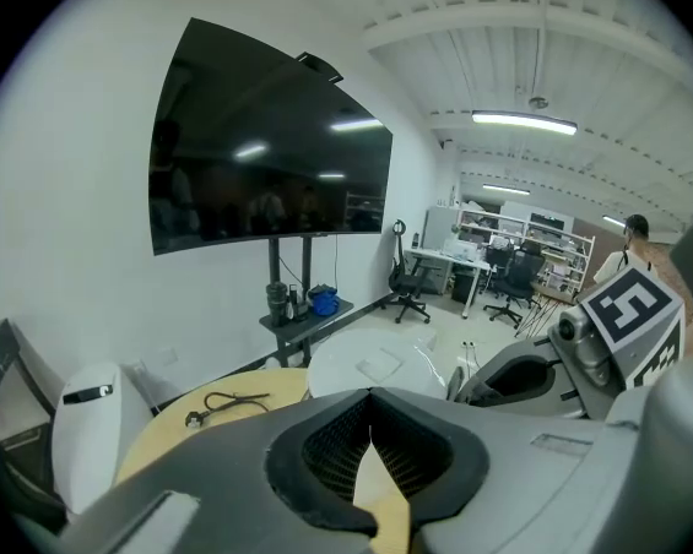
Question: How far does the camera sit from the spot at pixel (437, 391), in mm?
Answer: about 121 mm

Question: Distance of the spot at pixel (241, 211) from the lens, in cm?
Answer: about 54 cm

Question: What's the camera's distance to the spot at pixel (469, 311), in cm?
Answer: about 248 cm

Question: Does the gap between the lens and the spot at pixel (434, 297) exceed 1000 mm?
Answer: yes

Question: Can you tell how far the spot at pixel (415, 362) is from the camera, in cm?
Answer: about 15 cm

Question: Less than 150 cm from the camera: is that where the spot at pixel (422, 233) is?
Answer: no

